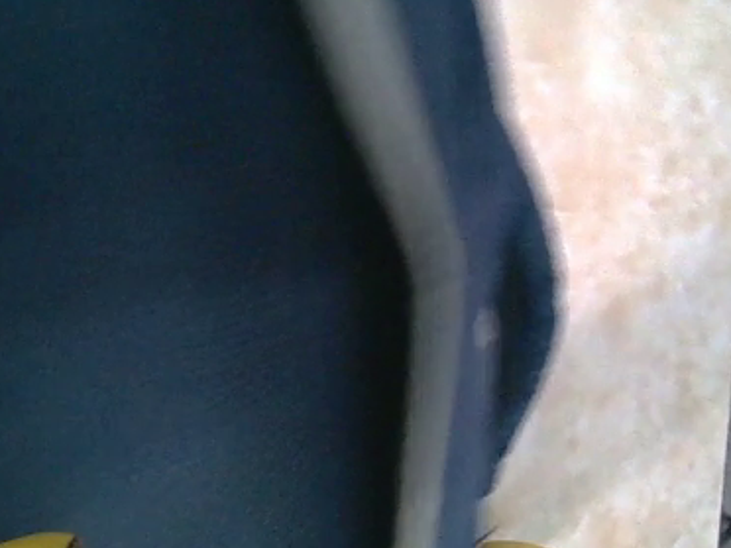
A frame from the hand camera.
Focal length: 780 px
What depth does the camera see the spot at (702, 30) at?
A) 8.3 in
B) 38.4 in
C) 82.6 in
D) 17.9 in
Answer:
D
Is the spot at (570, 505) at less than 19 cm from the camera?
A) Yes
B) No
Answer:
B
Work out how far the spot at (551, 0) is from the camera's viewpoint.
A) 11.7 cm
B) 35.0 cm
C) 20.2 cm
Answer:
B
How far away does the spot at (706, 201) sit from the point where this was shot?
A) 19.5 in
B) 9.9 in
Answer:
A
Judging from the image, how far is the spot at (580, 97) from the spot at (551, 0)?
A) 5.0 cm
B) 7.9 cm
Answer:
A
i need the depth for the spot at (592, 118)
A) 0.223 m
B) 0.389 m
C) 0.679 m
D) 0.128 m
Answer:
B
